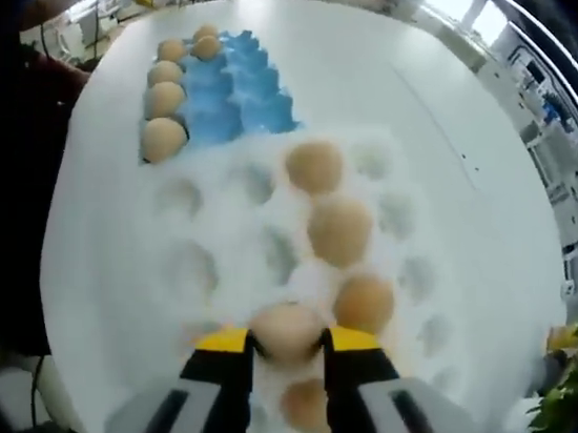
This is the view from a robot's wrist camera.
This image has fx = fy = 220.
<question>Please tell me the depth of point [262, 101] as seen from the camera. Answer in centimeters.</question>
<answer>19 cm.</answer>
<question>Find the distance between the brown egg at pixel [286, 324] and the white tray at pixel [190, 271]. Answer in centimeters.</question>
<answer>7 cm.</answer>
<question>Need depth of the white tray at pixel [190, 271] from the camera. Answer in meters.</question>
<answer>0.13 m.</answer>
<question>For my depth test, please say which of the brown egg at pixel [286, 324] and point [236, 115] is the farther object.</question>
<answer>Point [236, 115].</answer>
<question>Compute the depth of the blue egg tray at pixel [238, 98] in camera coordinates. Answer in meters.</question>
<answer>0.17 m.</answer>
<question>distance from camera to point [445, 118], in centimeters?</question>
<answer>28 cm.</answer>
